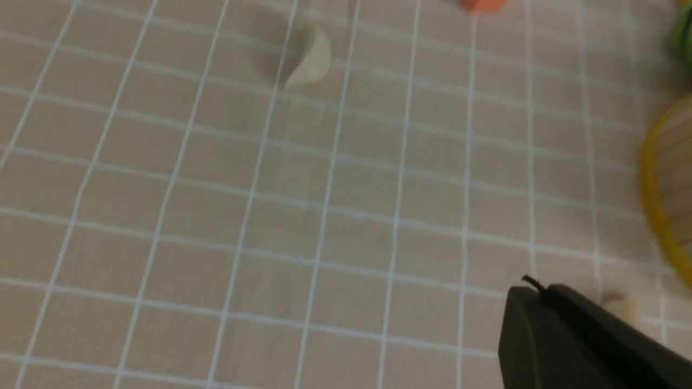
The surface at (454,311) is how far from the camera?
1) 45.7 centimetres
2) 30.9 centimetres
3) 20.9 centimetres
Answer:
2
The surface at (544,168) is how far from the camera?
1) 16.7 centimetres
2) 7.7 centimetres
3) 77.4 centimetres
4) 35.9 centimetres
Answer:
4
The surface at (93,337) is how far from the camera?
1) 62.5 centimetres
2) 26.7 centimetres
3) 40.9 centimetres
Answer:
2
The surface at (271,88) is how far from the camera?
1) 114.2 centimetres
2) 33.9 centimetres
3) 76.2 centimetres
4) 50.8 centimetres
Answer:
2
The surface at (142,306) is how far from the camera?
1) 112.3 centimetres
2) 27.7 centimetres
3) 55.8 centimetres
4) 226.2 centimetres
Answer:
2
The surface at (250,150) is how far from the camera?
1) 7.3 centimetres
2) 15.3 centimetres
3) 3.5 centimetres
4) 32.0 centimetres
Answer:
4
